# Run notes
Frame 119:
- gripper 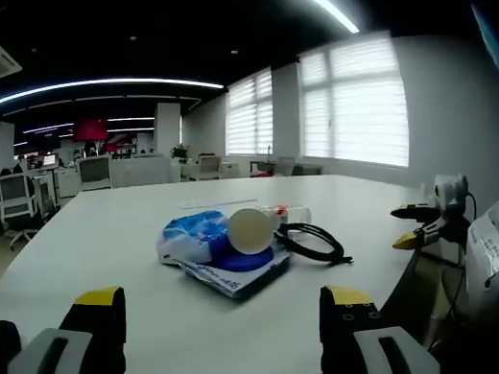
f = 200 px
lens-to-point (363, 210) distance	25.0 inches.
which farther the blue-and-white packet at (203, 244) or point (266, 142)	Point (266, 142).
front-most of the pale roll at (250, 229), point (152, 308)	Point (152, 308).
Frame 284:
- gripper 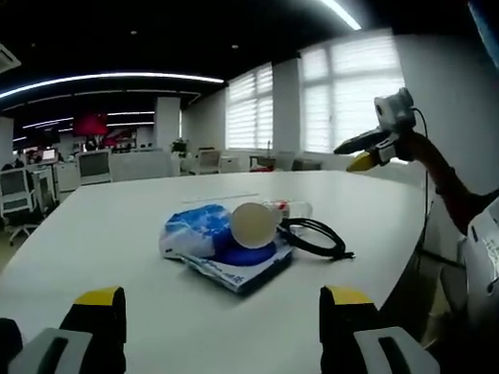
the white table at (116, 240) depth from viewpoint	12.9 inches.
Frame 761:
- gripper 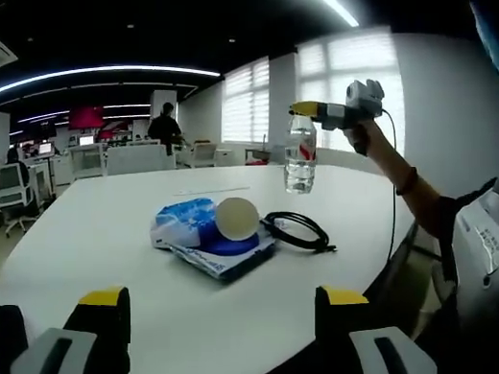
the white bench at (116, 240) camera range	12.4 inches.
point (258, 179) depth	38.5 inches.
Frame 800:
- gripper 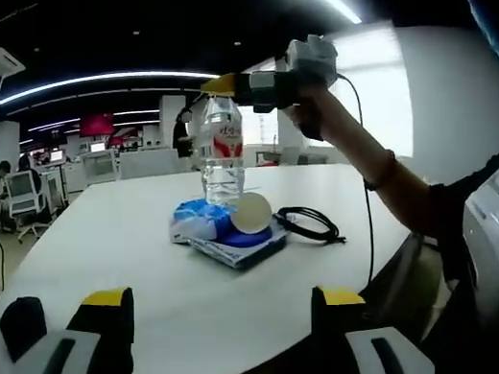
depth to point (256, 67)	153.2 inches.
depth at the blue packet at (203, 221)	12.3 inches.
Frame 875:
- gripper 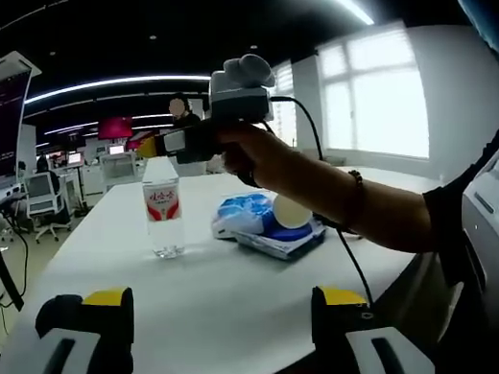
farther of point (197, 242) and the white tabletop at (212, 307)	Point (197, 242).
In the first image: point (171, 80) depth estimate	140.7 inches.
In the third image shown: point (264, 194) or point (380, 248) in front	Point (380, 248).
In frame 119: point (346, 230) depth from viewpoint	17.9 inches.
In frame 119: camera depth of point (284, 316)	7.5 inches.
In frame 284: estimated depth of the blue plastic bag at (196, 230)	10.7 inches.
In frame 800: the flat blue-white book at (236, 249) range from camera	11.5 inches.
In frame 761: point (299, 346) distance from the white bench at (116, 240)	13.8 inches.
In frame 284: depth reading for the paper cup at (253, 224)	12.1 inches.
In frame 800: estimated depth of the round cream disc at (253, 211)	13.7 inches.
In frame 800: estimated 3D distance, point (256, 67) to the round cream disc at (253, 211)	174.0 inches.
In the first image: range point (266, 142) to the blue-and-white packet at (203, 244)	145.7 inches.
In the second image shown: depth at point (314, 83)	105.6 inches.
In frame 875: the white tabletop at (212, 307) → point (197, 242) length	6.6 inches.
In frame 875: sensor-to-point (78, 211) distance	105.4 inches.
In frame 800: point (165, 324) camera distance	6.2 inches.
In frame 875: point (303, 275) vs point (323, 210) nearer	Point (323, 210).
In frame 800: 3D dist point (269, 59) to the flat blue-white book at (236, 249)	163.9 inches.
